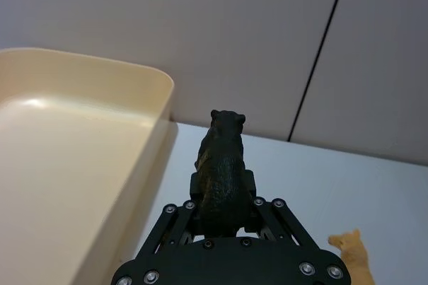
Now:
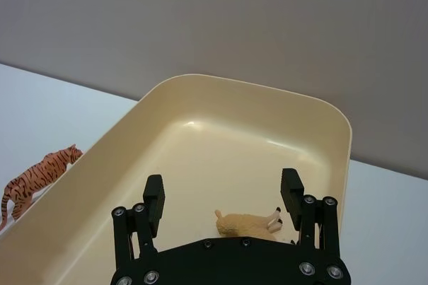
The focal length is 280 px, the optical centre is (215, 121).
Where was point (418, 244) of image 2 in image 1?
hidden
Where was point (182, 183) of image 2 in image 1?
[15, 151]
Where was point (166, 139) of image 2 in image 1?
[1, 115]
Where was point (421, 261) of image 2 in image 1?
hidden
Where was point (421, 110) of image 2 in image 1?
[222, 70]
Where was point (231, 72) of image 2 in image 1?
[72, 45]
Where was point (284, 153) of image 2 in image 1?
[127, 121]
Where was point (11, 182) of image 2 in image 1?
out of view
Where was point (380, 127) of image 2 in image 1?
[200, 89]
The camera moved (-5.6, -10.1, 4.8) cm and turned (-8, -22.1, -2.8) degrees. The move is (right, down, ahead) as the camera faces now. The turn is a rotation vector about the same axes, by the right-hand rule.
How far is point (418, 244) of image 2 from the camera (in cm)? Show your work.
Same point in image 1: hidden, so can't triangulate
Estimated depth ≈ 27.4 cm
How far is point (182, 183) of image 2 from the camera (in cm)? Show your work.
Same point in image 1: (15, 151)
Lens distortion: small
Corrected for the turn = (15, 151) rotated by (8, 22.1, 2.8) degrees = (148, 104)
Disparity in y = 104 - 183 = -79 px
Pixels from centre = 104 - 121 = -17 px
Depth = (focal length × move down - pixels from centre × move ahead) / disparity = (280 × (-10.1) - (-17) × 4.8) / (-79) = (-2828 - (-81.6)) / (-79) = -2746.4 / (-79) = 34.8 cm
